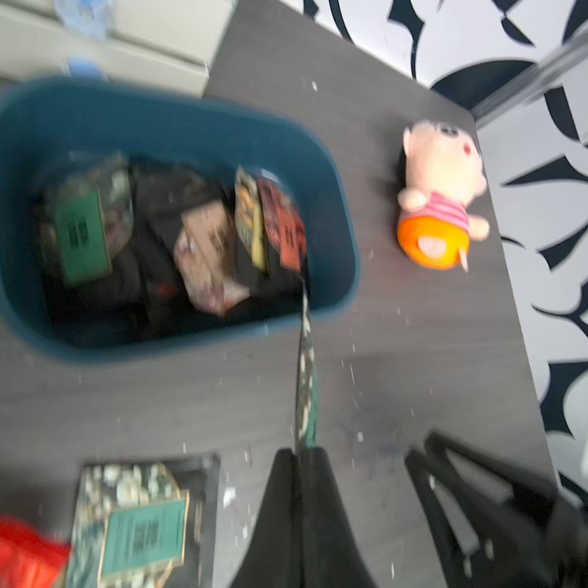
* **length estimate for the green label near (x=78, y=215):** 0.051 m
